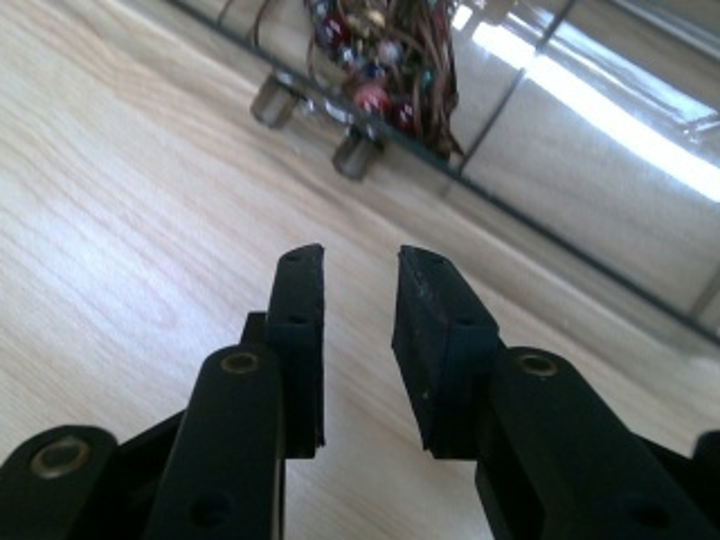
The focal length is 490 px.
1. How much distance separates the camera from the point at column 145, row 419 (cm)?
roughly 14.1 centimetres
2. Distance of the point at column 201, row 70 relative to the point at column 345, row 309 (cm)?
roughly 8.2 centimetres
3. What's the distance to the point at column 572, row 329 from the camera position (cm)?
roughly 13.7 centimetres
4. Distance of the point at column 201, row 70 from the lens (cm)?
roughly 14.0 centimetres
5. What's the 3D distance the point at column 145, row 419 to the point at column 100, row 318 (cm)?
roughly 3.3 centimetres
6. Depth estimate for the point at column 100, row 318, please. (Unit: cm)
roughly 14.2 centimetres
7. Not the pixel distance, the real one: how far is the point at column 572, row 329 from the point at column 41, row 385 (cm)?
roughly 15.6 centimetres
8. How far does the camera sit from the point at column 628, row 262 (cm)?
roughly 13.6 centimetres
